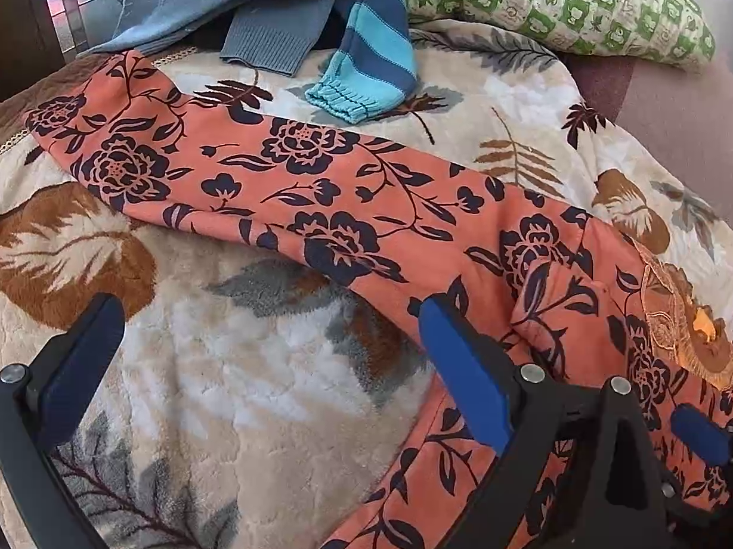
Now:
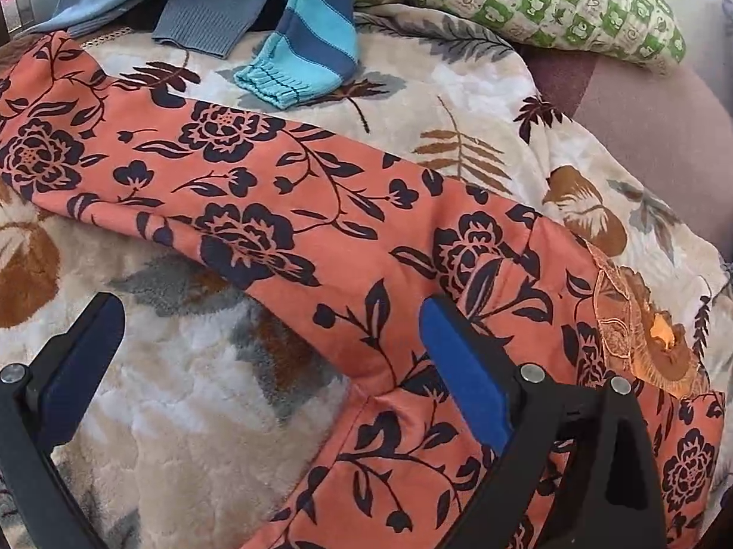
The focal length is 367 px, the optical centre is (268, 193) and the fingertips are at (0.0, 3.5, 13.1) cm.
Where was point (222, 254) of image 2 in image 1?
[324, 255]
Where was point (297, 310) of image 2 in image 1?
[393, 303]
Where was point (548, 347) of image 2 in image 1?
[595, 338]
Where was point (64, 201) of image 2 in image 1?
[159, 211]
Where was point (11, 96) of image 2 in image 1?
[88, 113]
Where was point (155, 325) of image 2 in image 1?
[253, 325]
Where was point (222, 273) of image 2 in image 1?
[325, 272]
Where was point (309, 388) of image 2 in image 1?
[398, 377]
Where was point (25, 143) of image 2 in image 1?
[110, 157]
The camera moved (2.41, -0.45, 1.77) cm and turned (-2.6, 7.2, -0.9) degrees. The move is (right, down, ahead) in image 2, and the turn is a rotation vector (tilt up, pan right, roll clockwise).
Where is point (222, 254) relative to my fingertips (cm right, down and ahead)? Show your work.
Same point in image 1: (324, 255)
Lens distortion: small
With the camera's turn undone = (324, 255) rotated by (2.6, -7.2, 0.9) degrees = (276, 238)
Shift in x = 276 - 222 = 54 px
Pixels from centre = 276 - 268 = 8 px
Depth = (focal length · move right - pixels from centre · move ahead) / shift = (367 · 2.41 - 8 · 1.77) / 54 = (884.47 - 14.16) / 54 = 870.31 / 54 = 16.1 cm
Right of the camera = (x - centre x) · depth / focal length = (222 - 268) · 16.1 / 367 = -2.0 cm
Down from the camera = (y - centre y) · depth / focal length = (254 - 193) · 16.1 / 367 = 2.7 cm
From the fingertips = (right, down, depth) - fingertips = (-2.0, 2.7, 16.1) - (0.0, 3.5, 13.1) = (-2.0, -0.8, 3.0) cm
Would closing now pinch that exact spot? no
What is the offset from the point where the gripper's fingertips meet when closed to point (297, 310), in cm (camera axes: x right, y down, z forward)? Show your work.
Same point in image 1: (393, 303)
Lens distortion: too large to triangulate
Depth by eye ≈ 14.2 cm
Right of the camera ≈ 1.2 cm
Down from the camera ≈ 4.7 cm
From the fingertips = (right, down, depth) - fingertips = (1.2, 4.7, 14.2) - (0.0, 3.5, 13.1) = (1.2, 1.2, 1.1) cm
Would closing now pinch that exact spot? maybe
